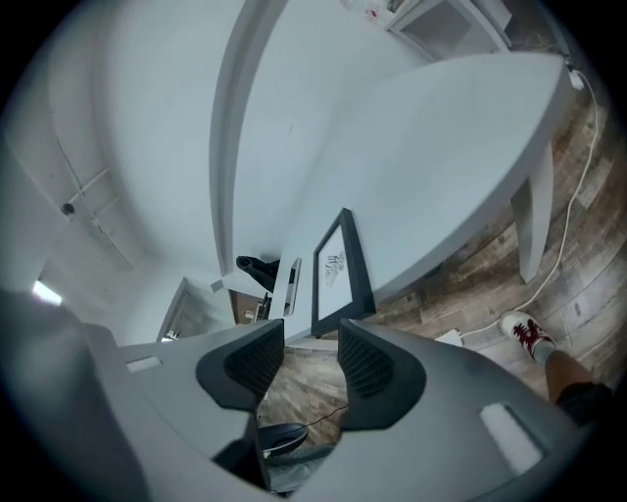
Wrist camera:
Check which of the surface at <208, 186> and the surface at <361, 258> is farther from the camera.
surface at <208, 186>
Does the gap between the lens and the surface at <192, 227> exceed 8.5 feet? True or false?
False.
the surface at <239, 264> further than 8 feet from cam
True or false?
False.
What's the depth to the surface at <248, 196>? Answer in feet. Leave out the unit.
4.1
